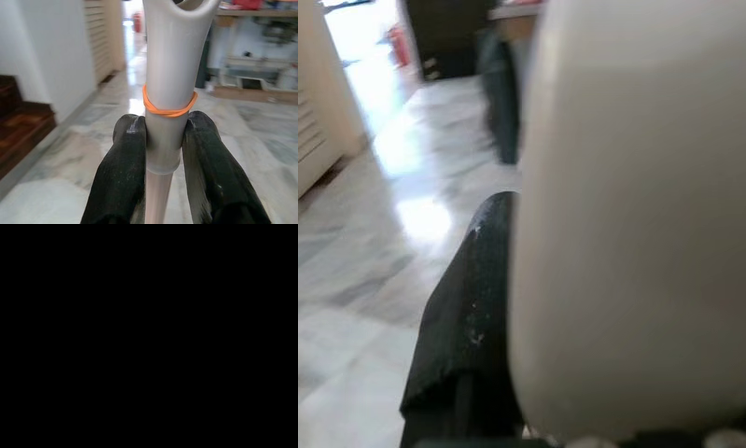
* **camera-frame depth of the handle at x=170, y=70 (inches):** 3
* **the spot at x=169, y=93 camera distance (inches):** 3
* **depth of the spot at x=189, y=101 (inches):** 3
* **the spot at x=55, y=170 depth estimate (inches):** 40
